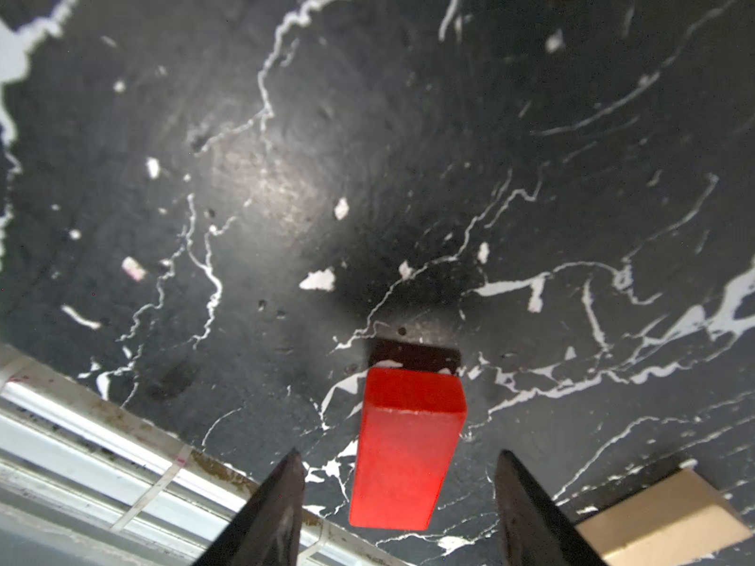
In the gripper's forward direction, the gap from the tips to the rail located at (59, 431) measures 0.7 inches.
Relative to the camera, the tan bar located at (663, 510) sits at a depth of 4.8 inches.
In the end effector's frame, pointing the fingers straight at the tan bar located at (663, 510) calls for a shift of 3.9 inches to the right and 1.5 inches down.
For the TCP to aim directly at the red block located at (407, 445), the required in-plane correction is 0.0 inches to the right and 0.2 inches up.
